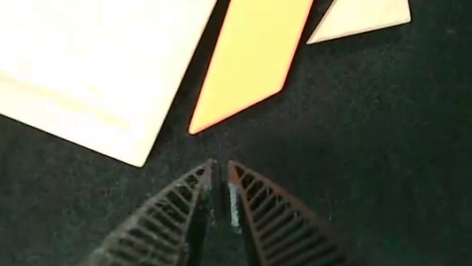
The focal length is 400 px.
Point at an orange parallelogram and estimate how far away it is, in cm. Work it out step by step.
Location: (267, 11)
Edges: (222, 27), (294, 53)
Apparent size = √((294 − 222)² + (53 − 27)²) = 77 px
Physical size ≈ 2.6 cm
Depth = focal length × physical size ÷ apparent size = 400 × 2.6 ÷ 77 = 13.5 cm
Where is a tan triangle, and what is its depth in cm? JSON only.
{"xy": [371, 2], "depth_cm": 14.0}
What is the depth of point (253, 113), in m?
0.15
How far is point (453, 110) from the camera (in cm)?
15.6
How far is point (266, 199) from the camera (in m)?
0.11
